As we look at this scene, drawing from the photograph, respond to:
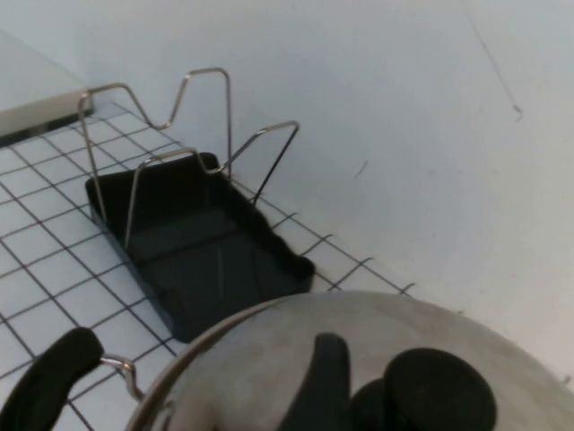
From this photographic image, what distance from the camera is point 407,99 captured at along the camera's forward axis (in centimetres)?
43.1

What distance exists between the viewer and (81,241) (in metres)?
0.502

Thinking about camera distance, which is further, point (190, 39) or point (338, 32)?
point (190, 39)

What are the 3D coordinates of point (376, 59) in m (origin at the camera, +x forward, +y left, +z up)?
(0.433, -0.072, 0.133)

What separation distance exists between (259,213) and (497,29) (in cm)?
27.3

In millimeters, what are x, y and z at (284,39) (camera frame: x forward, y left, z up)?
(482, 0, 166)

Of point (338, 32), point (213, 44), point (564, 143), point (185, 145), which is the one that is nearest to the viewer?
point (564, 143)

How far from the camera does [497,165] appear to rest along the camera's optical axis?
40.6 cm

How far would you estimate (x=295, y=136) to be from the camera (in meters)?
0.530

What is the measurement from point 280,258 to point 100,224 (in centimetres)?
17.1

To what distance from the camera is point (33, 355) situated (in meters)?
0.406

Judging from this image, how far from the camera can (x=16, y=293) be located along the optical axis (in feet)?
1.467

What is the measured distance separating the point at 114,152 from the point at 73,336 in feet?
1.391

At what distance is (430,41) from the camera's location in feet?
1.304

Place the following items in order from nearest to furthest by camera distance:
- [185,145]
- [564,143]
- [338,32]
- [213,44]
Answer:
[564,143], [338,32], [213,44], [185,145]

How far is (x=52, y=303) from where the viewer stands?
44.4 centimetres

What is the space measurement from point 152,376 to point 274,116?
0.886ft

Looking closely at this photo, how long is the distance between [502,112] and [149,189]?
33.8 centimetres

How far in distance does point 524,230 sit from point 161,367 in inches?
11.49

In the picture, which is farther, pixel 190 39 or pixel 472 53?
pixel 190 39

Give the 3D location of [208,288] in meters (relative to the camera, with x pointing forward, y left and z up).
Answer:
(0.480, 0.068, -0.054)

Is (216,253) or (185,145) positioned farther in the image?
(185,145)

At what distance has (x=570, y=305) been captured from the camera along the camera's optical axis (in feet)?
1.363
